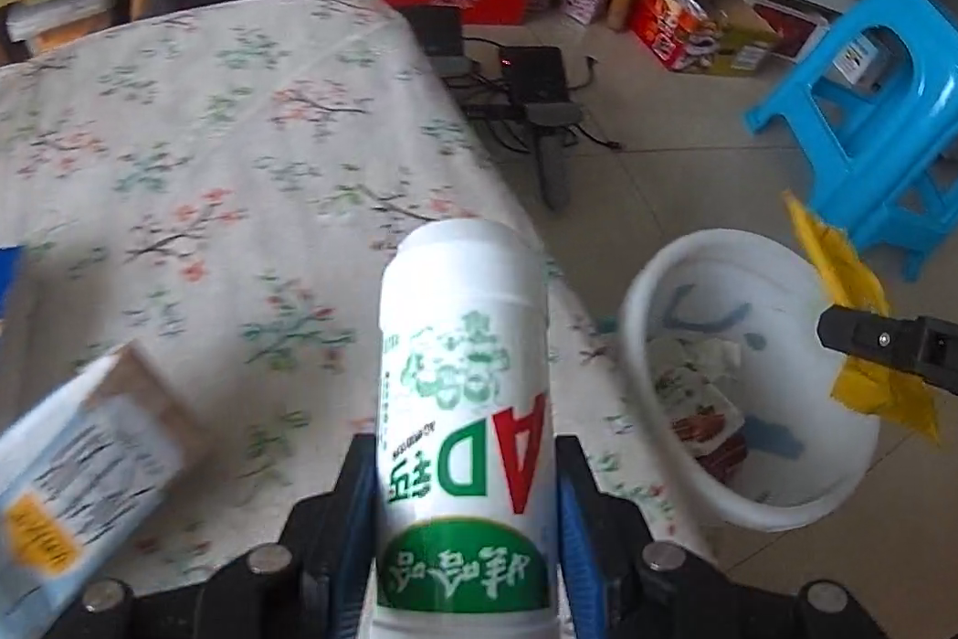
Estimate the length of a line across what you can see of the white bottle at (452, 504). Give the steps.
Real span ≈ 3.2 cm
Edge pixels: (379, 504), (557, 504)
Span in the image = 557 − 379 = 178 px
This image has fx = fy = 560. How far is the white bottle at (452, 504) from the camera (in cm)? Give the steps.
Depth = focal length × real span ÷ span in the image = 560 × 3.2 ÷ 178 = 10.1 cm
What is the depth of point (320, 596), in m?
0.07
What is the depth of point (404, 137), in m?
0.30
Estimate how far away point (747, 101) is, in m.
1.03
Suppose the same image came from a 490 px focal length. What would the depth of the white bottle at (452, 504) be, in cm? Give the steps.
Depth = focal length × real span ÷ span in the image = 490 × 3.2 ÷ 178 = 8.8 cm
